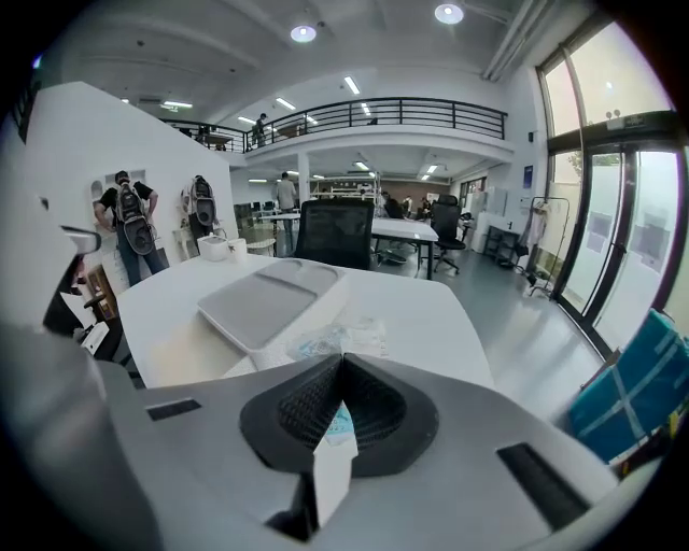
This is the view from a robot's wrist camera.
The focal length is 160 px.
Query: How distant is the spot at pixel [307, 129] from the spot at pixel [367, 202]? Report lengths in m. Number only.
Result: 4.27
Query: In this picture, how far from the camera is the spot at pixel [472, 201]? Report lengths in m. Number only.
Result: 3.37
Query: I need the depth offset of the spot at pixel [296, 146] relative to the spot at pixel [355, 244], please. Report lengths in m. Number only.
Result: 2.73
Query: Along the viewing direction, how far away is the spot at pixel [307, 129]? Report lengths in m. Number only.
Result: 3.35
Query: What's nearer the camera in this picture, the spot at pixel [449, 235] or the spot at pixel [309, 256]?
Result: spot at pixel [309, 256]
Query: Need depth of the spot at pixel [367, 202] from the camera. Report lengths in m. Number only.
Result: 0.92
